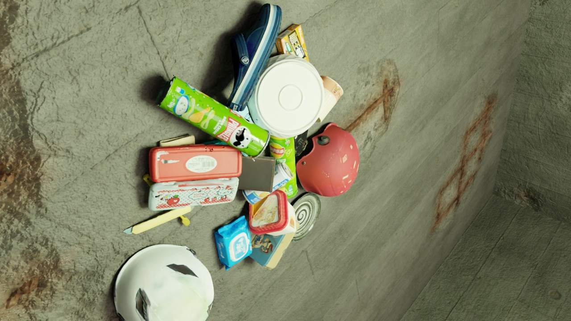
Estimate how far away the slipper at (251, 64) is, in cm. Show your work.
Edges: (271, 4), (227, 106)
Real size parallel to the image plane ≈ 24.3 cm
Size in pixels = √((271 - 227)² + (106 - 4)²) = 111 px
Focal length ≈ 410 px
Depth = focal length × real size / size in pixels = 410 × 24.3 / 111 = 89.8 cm
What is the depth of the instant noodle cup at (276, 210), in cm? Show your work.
Edges: (248, 223), (298, 224)
Real size parallel to the image plane ≈ 13.8 cm
Size in pixels = √((298 - 248)² + (224 - 223)²) = 50 px
Depth = focal length × real size / size in pixels = 410 × 13.8 / 50 = 113.2 cm
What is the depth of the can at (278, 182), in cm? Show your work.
Edges: (246, 200), (289, 168)
Real size parallel to the image plane ≈ 14.3 cm
Size in pixels = √((289 - 246)² + (200 - 168)²) = 54 px
Depth = focal length × real size / size in pixels = 410 × 14.3 / 54 = 108.6 cm
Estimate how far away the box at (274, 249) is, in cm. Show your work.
Edges: (252, 240), (292, 240)
Real size parallel to the image plane ≈ 12.1 cm
Size in pixels = 292 - 252 = 40 px
Depth = focal length × real size / size in pixels = 410 × 12.1 / 40 = 124.0 cm
